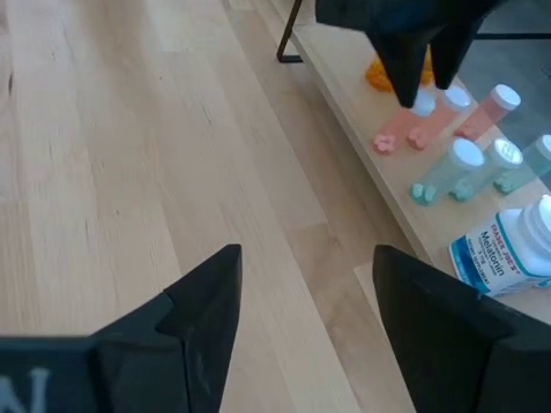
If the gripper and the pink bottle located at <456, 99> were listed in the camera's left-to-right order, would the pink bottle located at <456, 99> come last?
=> yes
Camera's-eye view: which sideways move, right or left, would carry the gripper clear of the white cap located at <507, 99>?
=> left
